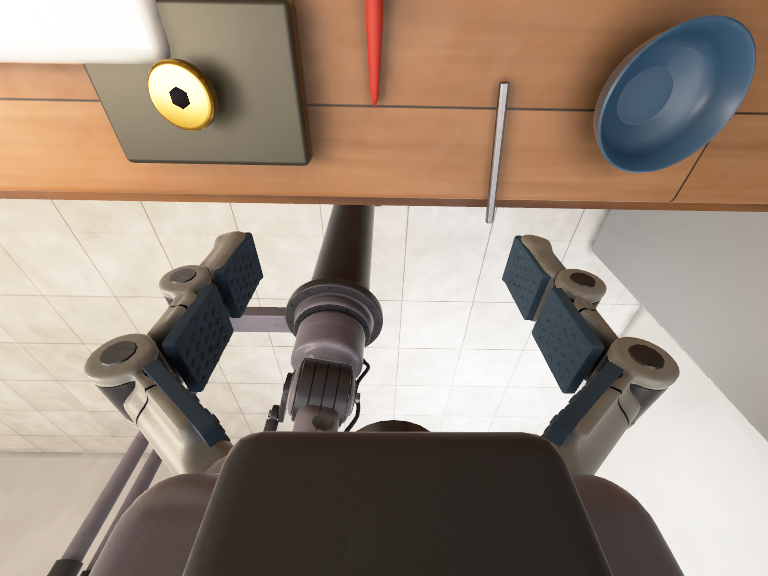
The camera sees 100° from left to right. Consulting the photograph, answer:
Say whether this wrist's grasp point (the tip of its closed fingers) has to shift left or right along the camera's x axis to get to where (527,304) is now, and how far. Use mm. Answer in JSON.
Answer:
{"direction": "right", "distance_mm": 54}

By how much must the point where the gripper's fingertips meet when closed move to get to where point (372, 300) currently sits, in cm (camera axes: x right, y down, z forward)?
(-1.9, 3.5, 39.5)

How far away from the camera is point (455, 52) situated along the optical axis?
0.318 meters

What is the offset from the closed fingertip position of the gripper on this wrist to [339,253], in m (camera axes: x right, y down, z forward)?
(-0.086, -0.053, 0.491)

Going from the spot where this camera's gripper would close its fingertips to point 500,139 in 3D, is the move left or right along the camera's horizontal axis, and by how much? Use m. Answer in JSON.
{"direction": "right", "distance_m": 0.130}

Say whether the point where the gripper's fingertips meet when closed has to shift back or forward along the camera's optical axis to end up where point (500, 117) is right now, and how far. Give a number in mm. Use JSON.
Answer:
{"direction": "forward", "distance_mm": 207}

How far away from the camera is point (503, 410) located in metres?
2.393

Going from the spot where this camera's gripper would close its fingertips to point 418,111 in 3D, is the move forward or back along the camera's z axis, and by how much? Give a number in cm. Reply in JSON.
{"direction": "forward", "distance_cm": 21.1}

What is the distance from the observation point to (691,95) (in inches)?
12.91

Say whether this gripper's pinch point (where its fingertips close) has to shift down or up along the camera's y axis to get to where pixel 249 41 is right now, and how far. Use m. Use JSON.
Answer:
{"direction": "up", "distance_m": 0.205}

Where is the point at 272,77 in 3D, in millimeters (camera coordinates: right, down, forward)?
(-105, -198, 305)

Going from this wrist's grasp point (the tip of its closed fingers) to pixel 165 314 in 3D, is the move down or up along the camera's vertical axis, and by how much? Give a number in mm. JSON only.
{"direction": "down", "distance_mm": 22}

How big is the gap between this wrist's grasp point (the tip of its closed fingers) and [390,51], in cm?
28.1

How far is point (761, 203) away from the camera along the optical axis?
418mm

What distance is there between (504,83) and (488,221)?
15.4 centimetres

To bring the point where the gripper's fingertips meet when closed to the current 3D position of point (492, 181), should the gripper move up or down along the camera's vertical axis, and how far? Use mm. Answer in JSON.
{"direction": "up", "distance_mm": 114}

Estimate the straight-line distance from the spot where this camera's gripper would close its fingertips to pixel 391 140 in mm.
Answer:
277

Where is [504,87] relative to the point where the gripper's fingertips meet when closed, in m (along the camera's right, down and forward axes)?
(0.122, -0.189, 0.190)
